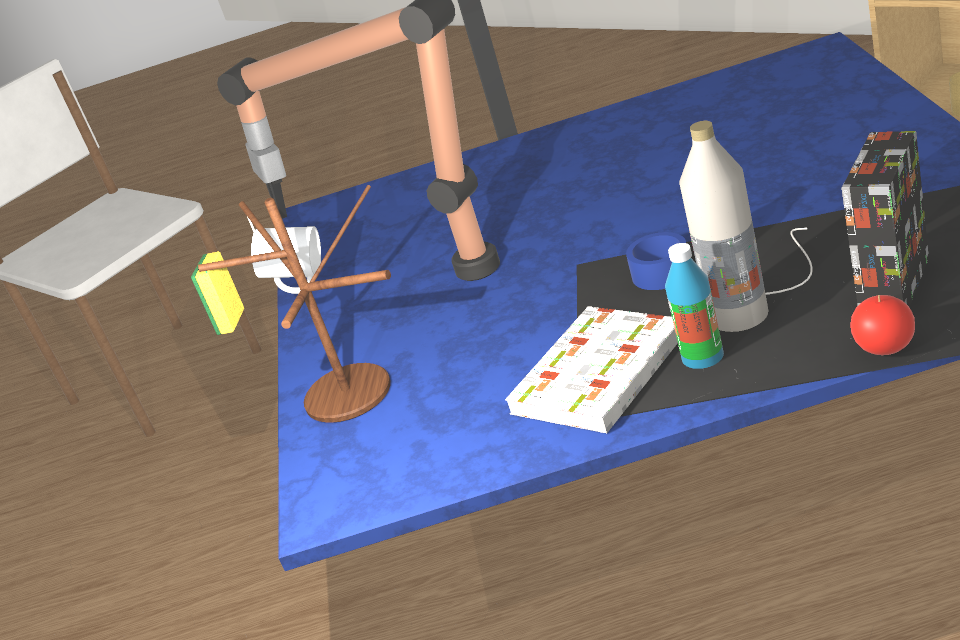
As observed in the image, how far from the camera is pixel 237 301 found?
189.5cm

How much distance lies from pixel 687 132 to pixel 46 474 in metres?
1.874

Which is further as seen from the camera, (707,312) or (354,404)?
(354,404)

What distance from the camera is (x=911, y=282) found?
1.753 metres

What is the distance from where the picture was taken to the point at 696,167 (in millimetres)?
1703

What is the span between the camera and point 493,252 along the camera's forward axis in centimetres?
215.3

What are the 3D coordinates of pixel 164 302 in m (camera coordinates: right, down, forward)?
(-0.919, -0.051, 3.647)

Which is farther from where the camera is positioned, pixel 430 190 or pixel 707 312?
pixel 430 190

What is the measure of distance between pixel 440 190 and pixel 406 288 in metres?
0.213

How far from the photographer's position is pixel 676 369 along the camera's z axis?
1780mm

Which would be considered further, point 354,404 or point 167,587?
point 167,587

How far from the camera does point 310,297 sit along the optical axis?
6.104 ft

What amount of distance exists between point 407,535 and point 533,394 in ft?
3.097

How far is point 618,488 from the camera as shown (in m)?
2.568

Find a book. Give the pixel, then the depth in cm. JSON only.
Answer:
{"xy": [595, 369], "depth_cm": 178.7}

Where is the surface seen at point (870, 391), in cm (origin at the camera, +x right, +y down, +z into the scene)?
(81.2, 14.9, 260.6)

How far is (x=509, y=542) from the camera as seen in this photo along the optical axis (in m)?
2.521

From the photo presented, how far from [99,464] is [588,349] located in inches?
70.54
